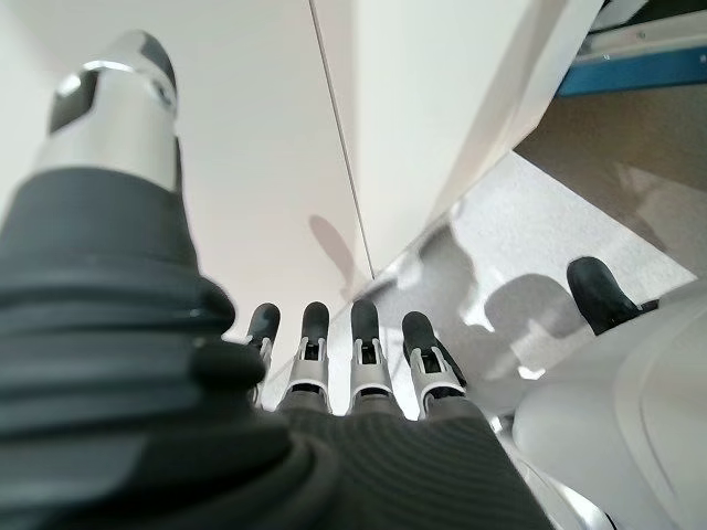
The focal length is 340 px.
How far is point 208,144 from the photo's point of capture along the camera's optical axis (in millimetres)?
179

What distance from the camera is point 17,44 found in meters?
0.107

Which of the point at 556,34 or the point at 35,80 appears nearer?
the point at 35,80

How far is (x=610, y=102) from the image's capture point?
0.670 metres

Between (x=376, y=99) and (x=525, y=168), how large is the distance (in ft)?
1.721

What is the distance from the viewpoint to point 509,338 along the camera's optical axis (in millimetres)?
562

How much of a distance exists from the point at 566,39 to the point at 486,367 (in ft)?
1.518

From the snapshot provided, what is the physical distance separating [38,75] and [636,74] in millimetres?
607

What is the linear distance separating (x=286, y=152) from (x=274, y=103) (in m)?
0.039

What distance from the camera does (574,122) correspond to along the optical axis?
663 millimetres

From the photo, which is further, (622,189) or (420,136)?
(622,189)

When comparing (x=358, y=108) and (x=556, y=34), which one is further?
(x=556, y=34)

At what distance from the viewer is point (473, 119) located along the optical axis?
0.393m

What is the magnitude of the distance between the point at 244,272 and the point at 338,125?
14.2 centimetres

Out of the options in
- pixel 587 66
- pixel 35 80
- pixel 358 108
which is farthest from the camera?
pixel 587 66

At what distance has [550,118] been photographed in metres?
0.668

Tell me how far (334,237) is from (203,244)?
6.22 inches

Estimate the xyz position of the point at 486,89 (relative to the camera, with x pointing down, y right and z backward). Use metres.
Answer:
(-0.164, 0.168, -0.363)

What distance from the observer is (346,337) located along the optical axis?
597 millimetres

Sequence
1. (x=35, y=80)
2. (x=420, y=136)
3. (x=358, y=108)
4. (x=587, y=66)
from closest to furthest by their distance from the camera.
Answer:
(x=35, y=80) → (x=358, y=108) → (x=420, y=136) → (x=587, y=66)

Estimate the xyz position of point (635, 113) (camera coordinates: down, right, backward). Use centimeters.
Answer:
(-25.2, 58.7, -65.8)

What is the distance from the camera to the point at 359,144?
0.896 ft

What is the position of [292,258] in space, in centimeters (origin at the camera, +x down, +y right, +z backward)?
(1.3, -3.4, -33.0)
